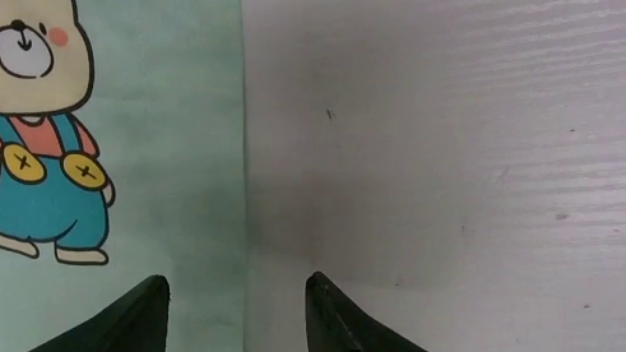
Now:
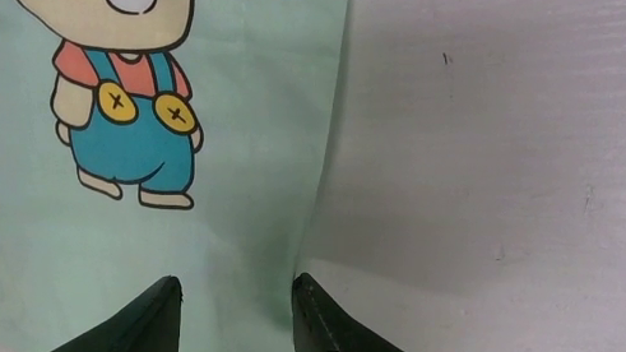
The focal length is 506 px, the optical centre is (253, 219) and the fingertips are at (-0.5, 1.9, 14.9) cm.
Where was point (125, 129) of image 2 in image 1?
[35, 188]
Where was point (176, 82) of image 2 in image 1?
[82, 141]
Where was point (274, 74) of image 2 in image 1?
[181, 128]
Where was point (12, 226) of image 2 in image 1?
out of view
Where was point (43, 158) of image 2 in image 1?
out of view
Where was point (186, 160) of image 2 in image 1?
[100, 214]
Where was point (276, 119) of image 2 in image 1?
[184, 170]
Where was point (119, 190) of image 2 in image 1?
[35, 249]
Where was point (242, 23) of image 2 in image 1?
[144, 82]
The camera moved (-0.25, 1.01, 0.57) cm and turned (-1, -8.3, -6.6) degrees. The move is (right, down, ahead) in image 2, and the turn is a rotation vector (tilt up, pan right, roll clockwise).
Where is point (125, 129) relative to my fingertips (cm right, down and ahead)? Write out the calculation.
Match in image 1: (35, 188)
Lens distortion: small
Without the rotation = (35, 188) rotated by (1, 8.3, 6.6) degrees = (122, 161)
Shift in y = 161 − 129 = 32 px
Pixels from centre = 161 − 219 = -58 px
Depth = (focal length × move down − pixels from centre × move ahead) / shift = (506 × 1.01 − (-58) × 0.57) / 32 = (511.06 − (-33.06)) / 32 = 544.12 / 32 = 17.0 cm
Right of the camera = (x − centre x) × depth / focal length = (125 − 253) × 17.0 / 506 = -4.3 cm
Down from the camera = (y − centre y) × depth / focal length = (129 − 219) × 17.0 / 506 = -3.0 cm
From the fingertips = (right, down, depth) − fingertips = (-4.3, -3.0, 17.0) − (-0.5, 1.9, 14.9) = (-3.8, -4.9, 2.1) cm
Is that point where the fingertips would close? no
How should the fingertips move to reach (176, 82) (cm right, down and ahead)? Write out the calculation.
Match in image 1: (82, 141)
Lens distortion: small
Without the rotation = (82, 141) rotated by (1, 8.3, 6.6) degrees = (170, 120)
Shift in y = 120 − 82 = 38 px
Pixels from centre = 120 − 219 = -99 px
Depth = (focal length × move down − pixels from centre × move ahead) / shift = (506 × 1.01 − (-99) × 0.57) / 38 = (511.06 − (-56.43)) / 38 = 567.49 / 38 = 14.9 cm
Right of the camera = (x − centre x) × depth / focal length = (176 − 253) × 14.9 / 506 = -2.3 cm
Down from the camera = (y − centre y) × depth / focal length = (82 − 219) × 14.9 / 506 = -4.0 cm
From the fingertips = (right, down, depth) − fingertips = (-2.3, -4.0, 14.9) − (-0.5, 1.9, 14.9) = (-1.8, -5.9, 0.0) cm
Is that point where the fingertips would close? no
